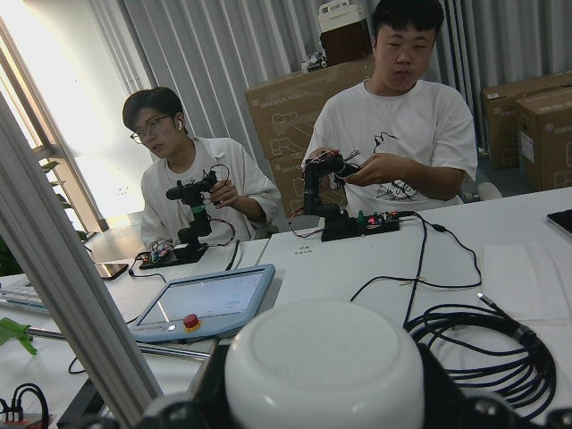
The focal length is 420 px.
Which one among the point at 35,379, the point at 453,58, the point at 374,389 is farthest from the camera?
the point at 453,58

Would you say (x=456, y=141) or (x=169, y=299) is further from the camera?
(x=456, y=141)

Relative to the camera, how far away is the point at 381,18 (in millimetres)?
1177

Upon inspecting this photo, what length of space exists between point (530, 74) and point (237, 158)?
2.431 meters

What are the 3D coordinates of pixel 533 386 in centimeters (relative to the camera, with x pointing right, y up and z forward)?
(32.0, -22.4, 53.9)

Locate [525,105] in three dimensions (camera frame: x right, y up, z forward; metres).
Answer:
(1.370, 0.628, 2.394)

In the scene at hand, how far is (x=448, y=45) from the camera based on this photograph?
288.1 centimetres

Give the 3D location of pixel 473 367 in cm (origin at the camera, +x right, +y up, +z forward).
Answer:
(26.7, -22.1, 59.8)

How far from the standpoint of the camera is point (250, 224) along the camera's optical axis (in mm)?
1486

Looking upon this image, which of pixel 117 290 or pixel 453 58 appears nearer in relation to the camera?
pixel 117 290

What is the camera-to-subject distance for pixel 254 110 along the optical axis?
280.7cm

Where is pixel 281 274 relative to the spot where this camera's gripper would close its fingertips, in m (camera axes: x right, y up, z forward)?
(-0.028, -0.085, 0.824)

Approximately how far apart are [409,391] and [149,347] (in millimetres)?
785

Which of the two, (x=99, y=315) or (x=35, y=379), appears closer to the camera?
(x=99, y=315)

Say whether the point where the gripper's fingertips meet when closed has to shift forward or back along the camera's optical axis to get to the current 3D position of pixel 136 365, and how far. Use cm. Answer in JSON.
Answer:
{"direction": "forward", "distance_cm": 30.8}

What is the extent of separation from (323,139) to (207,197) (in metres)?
0.463

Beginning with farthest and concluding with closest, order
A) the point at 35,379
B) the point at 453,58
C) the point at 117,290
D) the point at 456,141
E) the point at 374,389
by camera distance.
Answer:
the point at 453,58 > the point at 456,141 > the point at 117,290 > the point at 35,379 > the point at 374,389

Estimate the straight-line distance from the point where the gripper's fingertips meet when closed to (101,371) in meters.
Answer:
0.401

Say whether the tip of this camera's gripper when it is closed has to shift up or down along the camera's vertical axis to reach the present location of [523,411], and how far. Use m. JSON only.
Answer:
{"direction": "down", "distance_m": 0.191}

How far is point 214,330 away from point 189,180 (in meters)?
0.829

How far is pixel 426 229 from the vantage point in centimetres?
98.0

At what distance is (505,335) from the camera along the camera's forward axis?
0.633m

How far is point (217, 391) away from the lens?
0.123 meters

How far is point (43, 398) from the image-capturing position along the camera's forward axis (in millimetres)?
707

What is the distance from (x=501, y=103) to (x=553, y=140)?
0.514 metres

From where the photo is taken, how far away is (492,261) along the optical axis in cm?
80.2

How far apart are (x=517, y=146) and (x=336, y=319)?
3001 mm
